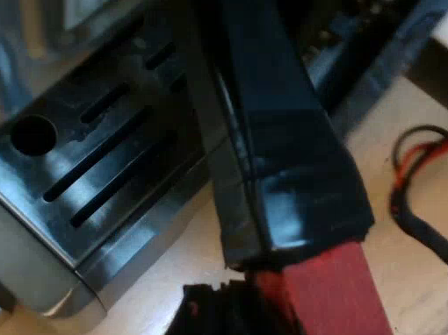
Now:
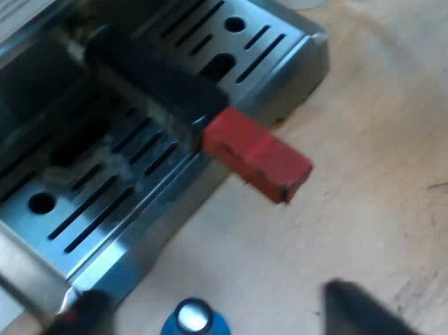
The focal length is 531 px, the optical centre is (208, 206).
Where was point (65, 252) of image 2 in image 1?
[71, 224]
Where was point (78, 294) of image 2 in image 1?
[90, 292]
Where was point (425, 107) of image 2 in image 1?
out of view
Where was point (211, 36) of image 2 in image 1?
out of view
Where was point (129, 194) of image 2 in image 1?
[168, 142]
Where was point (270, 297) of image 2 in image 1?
hidden
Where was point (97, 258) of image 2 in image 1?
[120, 238]
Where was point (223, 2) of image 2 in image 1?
out of view
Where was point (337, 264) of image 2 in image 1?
[390, 259]
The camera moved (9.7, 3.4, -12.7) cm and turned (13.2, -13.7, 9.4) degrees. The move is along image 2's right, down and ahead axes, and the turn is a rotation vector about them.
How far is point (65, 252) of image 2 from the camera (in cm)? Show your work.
Same point in image 1: (71, 224)
Lens distortion: small
Corrected for the turn = (71, 224) rotated by (-13.2, 13.7, -9.4) degrees = (213, 359)
Disparity in x = 213 − 65 = 148 px
Pixels from centre = 213 − 208 = 5 px
Depth = (focal length × move right − pixels from centre × move ahead) / disparity = (531 × 9.7 − 5 × (-12.7)) / 148 = (5150.7 − (-63.5)) / 148 = 5214.2 / 148 = 35.2 cm
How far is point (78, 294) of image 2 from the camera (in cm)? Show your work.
Same point in image 1: (90, 292)
Lens distortion: small
Corrected for the turn = (90, 292) rotated by (-13.2, 13.7, -9.4) degrees = (242, 430)
Disparity in x = 242 − 78 = 164 px
Pixels from centre = 242 − 208 = 34 px
Depth = (focal length × move right − pixels from centre × move ahead) / disparity = (531 × 9.7 − 34 × (-12.7)) / 164 = (5150.7 − (-431.8)) / 164 = 5582.5 / 164 = 34.0 cm
